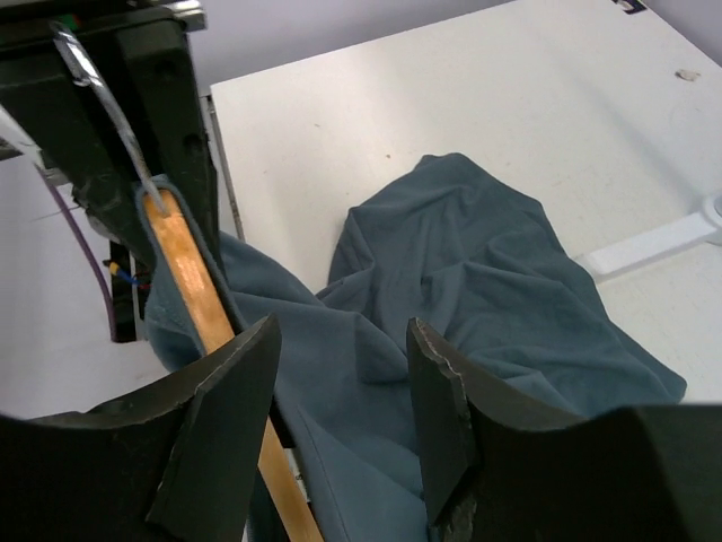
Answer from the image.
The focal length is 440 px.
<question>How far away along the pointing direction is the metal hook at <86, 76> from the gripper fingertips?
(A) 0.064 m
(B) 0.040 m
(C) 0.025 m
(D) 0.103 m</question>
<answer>(A) 0.064 m</answer>
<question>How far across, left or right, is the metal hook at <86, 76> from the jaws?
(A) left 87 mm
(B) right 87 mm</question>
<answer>(A) left 87 mm</answer>
